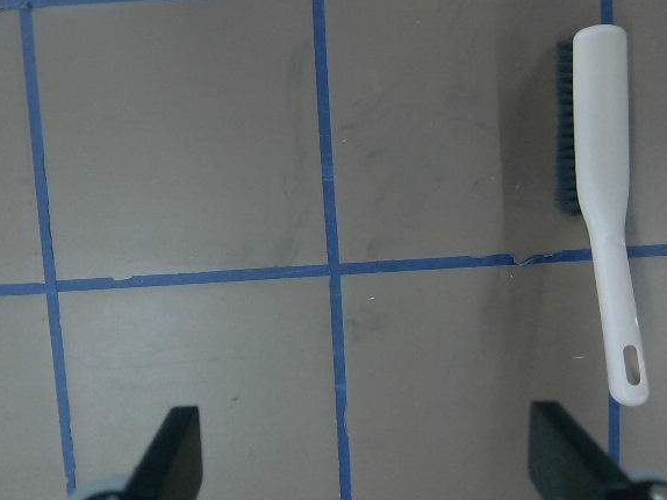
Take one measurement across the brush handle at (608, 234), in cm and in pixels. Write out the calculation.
True size ~ 27.1 cm
Endpoints: (596, 26), (619, 401)
Size in pixels = sqrt((619 - 596)**2 + (401 - 26)**2) = 376 px
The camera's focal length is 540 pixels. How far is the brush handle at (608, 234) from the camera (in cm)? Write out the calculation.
Distance from the camera = focal length * true size / size in pixels = 540 * 27.1 / 376 = 38.9 cm
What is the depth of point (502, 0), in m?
0.441
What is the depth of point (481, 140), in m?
0.453
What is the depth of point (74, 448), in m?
0.479
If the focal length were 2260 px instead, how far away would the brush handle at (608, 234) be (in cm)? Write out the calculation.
Distance from the camera = focal length * true size / size in pixels = 2260 * 27.1 / 376 = 162.9 cm
